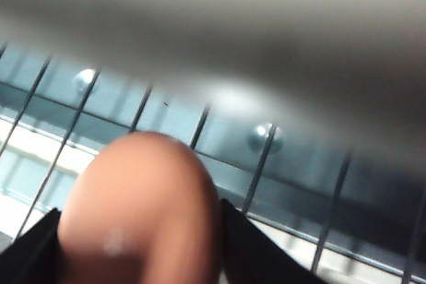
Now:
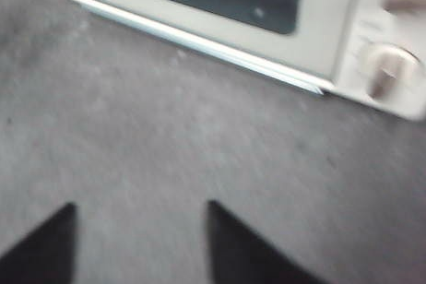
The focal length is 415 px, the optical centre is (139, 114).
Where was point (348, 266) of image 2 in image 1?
out of view
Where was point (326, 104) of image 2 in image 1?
out of view
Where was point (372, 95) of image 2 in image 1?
out of view
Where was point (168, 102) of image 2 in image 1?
out of view
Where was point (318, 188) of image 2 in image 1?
out of view
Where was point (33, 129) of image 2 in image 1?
out of view
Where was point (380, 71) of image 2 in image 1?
out of view
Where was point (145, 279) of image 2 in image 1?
out of view
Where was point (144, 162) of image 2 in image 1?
out of view
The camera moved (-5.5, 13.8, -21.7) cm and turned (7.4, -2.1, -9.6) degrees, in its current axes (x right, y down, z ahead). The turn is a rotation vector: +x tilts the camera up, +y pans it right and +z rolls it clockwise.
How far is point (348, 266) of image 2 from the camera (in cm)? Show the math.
In image 1: out of view, so can't triangulate
Estimated depth ≈ 29.3 cm
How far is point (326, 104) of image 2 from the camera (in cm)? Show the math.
In image 1: out of view, so can't triangulate
Estimated depth ≈ 36.0 cm
